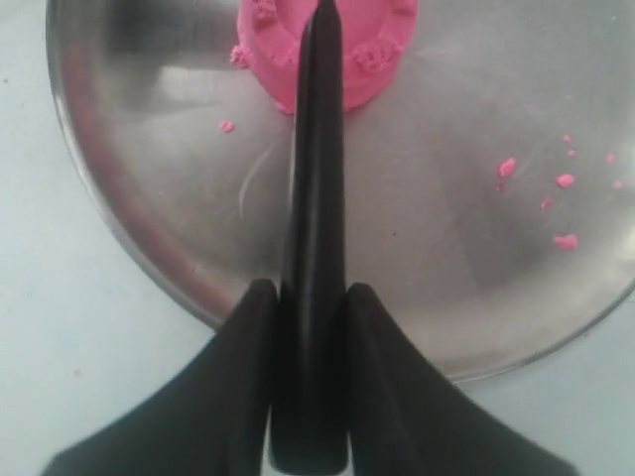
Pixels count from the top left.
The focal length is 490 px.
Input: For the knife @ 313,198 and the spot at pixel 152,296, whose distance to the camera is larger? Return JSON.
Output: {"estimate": "spot at pixel 152,296"}
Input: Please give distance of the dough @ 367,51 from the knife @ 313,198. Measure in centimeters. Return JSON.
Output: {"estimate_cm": 9.0}
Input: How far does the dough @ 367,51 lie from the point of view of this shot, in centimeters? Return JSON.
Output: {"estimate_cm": 18.9}
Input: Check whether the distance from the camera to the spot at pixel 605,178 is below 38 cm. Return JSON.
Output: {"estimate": true}
